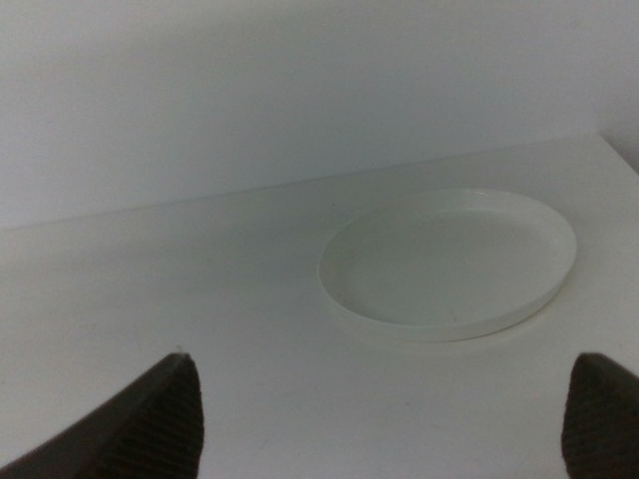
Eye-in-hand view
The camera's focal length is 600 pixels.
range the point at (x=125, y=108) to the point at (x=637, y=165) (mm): 524
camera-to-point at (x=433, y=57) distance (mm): 568
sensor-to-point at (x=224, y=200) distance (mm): 644
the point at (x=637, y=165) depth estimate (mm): 615
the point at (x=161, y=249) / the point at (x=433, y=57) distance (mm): 314
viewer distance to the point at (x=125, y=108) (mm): 608
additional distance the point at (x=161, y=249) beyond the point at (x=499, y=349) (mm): 210
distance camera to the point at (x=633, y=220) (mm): 451
